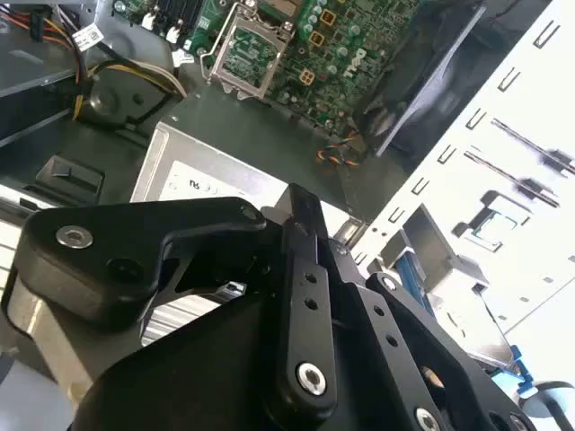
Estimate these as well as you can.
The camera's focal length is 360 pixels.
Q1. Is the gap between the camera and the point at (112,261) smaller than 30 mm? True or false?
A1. False

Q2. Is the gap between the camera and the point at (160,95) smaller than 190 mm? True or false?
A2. False

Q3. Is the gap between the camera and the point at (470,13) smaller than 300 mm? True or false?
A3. True

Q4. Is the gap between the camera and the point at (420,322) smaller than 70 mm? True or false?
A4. False

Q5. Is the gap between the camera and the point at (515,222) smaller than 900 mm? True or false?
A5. True

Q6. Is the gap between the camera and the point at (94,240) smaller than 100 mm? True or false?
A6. True

